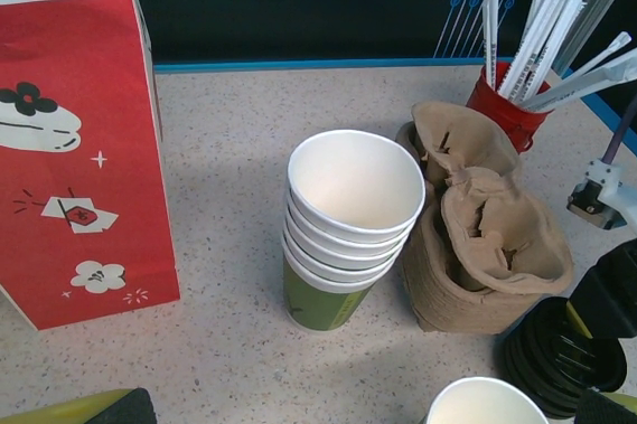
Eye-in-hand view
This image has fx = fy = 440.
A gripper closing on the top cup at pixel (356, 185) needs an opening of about 87 millimeters.
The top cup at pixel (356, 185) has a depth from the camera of 304 millimeters.
